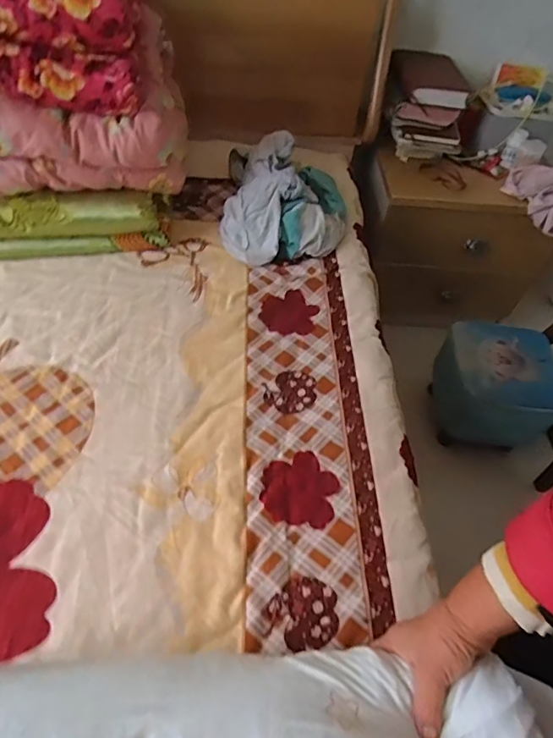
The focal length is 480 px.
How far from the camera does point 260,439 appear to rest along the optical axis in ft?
2.44

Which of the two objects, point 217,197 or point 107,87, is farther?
point 217,197

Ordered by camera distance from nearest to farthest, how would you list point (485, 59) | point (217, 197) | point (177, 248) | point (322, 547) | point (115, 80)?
1. point (322, 547)
2. point (115, 80)
3. point (177, 248)
4. point (217, 197)
5. point (485, 59)

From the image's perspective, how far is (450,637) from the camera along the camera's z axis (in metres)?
0.43

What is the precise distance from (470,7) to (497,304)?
0.78m

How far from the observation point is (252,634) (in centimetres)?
58.2

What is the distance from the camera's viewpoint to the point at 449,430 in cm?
123.2

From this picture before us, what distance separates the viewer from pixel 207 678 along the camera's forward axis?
43.1 cm

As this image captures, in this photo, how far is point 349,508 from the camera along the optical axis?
0.68 metres

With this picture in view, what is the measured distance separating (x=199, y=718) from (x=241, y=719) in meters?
0.04

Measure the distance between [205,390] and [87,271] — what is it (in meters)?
0.37

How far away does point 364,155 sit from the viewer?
144.1 centimetres

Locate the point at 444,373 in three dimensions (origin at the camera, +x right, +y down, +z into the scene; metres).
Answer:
(0.441, 0.012, 1.259)

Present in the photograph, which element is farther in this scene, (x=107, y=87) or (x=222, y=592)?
(x=107, y=87)

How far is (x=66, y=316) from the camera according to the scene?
86.5 cm

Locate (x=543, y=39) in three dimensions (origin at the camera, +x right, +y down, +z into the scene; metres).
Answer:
(0.696, -0.859, 1.250)

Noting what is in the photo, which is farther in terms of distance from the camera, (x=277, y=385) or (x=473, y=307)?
(x=473, y=307)

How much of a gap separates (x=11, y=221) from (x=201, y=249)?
353mm

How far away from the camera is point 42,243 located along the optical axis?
94.4 centimetres

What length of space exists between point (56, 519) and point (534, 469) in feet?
3.72

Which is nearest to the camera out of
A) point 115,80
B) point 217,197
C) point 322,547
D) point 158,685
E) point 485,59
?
point 158,685

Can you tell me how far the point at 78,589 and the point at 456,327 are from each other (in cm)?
103.5

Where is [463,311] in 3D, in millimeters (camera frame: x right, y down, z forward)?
(565, -172, 1444)
